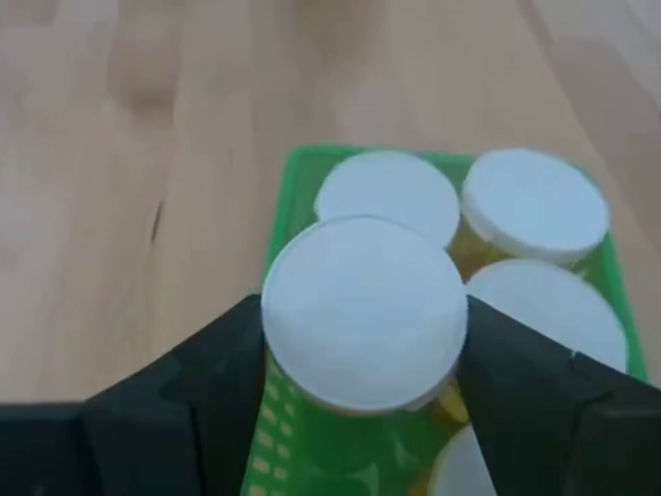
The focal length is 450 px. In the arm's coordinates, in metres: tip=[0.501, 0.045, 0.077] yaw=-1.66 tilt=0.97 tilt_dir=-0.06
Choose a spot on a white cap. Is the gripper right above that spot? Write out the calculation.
White cap: pixel (287, 328)
Going straight down, the gripper lands at: (358, 322)
Error right in the image ≈ -0.016 m
Error up in the image ≈ -0.006 m
Image right, in the arm's axes = (cos(yaw), sin(yaw)) = (cos(-1.66), sin(-1.66)) = (-0.089, -0.996)
Image up, in the arm's axes = (-sin(yaw), cos(yaw)) = (0.996, -0.089)
Move = error right · image right + error up · image up = -0.016 · (-0.089, -0.996) + (-0.006) · (0.996, -0.089) = (-0.005, 0.016) m
Goal = tip + move = (0.501, 0.045) + (-0.005, 0.016) = (0.496, 0.061) m
Length of the move = √((-0.005)² + 0.016²) = 0.017 m
Lined up (within 0.02 m)? 0.017 < 0.02, so yes
